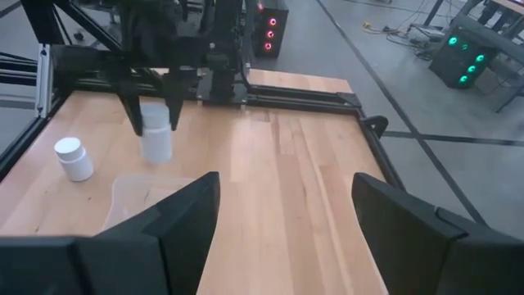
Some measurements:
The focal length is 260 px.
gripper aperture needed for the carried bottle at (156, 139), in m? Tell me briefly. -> The carried bottle at (156, 139) has a width of 0.035 m.
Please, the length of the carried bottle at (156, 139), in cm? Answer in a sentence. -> Measured along its longest side, the carried bottle at (156, 139) is about 7.9 cm.
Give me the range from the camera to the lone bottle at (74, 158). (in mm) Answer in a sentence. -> The lone bottle at (74, 158) has a depth from the camera of 422 mm.
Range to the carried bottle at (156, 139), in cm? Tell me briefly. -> The depth of the carried bottle at (156, 139) is 32.8 cm.
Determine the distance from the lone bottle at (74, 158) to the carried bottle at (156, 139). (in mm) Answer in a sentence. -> The carried bottle at (156, 139) lies at a distance from the lone bottle at (74, 158) of about 197 mm.
